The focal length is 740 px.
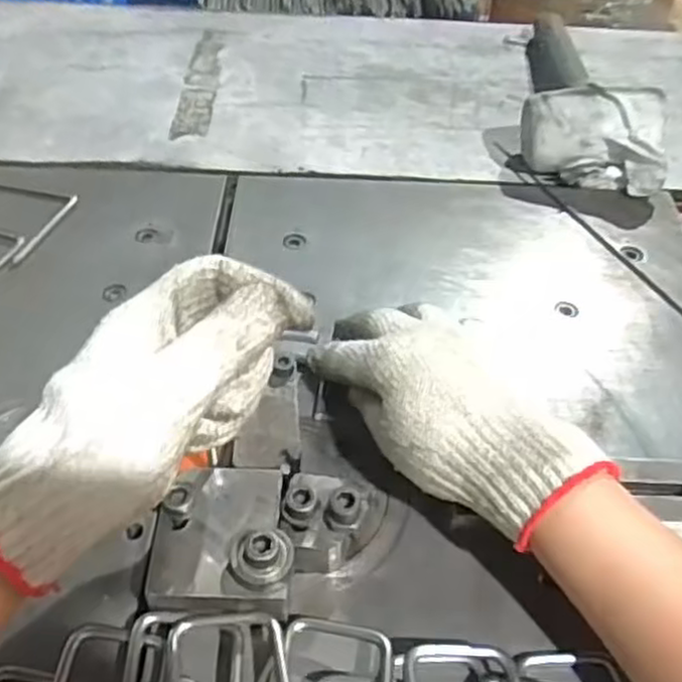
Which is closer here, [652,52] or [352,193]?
[352,193]

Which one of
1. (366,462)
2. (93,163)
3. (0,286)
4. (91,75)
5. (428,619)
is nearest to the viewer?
(428,619)

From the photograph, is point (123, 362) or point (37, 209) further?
point (37, 209)

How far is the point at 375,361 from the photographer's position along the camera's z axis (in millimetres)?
384

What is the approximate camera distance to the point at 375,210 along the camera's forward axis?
0.585 m

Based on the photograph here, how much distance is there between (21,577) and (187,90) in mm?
537

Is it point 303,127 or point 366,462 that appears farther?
point 303,127

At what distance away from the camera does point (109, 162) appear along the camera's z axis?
62.1 cm

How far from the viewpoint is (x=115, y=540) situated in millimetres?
381

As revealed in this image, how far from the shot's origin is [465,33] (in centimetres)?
83.6

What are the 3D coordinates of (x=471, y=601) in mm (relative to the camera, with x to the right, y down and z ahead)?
(65, 129, 362)

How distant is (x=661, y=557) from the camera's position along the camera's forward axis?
31.2 cm

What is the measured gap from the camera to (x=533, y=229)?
1.905 feet

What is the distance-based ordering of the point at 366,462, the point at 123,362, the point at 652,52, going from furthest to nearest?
the point at 652,52, the point at 366,462, the point at 123,362

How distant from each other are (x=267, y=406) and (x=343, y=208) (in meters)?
0.222

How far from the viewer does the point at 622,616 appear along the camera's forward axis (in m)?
0.307

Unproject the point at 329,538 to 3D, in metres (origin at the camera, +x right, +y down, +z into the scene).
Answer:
(-0.005, 0.095, 0.354)

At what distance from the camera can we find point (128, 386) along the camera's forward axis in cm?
28.5

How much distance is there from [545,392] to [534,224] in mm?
176

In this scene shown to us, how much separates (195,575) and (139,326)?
0.121m

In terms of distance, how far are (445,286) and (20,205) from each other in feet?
1.078

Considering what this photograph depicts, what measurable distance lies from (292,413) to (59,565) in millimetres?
157

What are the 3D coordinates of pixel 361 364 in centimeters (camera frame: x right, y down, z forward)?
(1.1, 1.2, 39.3)
